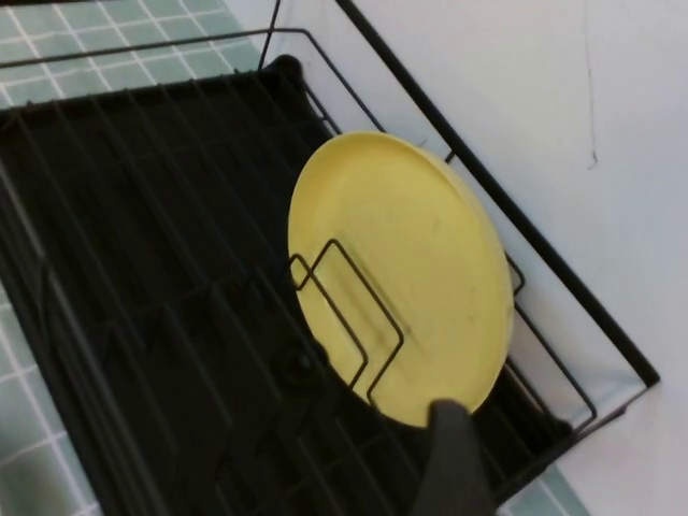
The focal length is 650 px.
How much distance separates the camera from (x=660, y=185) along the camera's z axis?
0.420 meters

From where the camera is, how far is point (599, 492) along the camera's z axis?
1.685ft

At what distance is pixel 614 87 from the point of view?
42.8cm

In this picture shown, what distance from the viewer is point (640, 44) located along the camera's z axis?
40.9cm

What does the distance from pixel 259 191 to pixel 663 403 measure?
352mm

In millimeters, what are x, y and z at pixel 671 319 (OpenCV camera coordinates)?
(224, 36, 438)

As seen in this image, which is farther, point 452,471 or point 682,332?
point 682,332

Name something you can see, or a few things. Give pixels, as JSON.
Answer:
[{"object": "plate", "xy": [419, 270]}]

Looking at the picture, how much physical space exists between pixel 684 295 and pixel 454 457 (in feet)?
1.304

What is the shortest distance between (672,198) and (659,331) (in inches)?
3.68

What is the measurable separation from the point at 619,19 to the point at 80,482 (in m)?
0.443

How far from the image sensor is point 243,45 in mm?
685

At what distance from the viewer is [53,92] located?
22.25 inches

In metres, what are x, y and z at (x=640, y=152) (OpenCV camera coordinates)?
(0.198, -0.074, 0.425)

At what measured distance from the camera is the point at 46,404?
0.418 m

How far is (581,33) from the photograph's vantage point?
437 millimetres

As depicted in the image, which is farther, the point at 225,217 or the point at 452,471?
the point at 225,217

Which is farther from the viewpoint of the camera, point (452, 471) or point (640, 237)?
point (640, 237)
